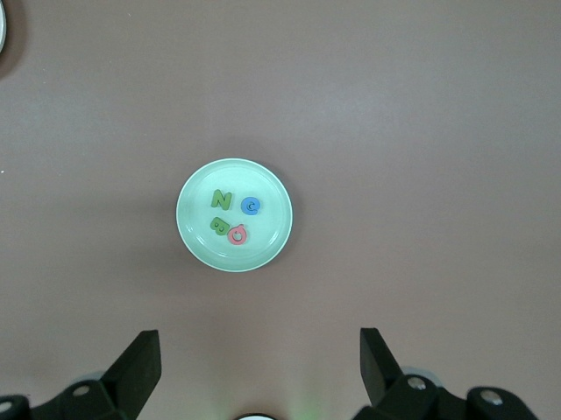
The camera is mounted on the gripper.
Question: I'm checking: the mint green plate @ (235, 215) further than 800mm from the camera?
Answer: nope

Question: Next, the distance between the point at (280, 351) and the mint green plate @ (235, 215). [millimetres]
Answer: 278

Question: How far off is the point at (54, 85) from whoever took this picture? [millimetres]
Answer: 568

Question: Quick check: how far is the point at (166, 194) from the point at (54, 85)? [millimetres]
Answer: 259

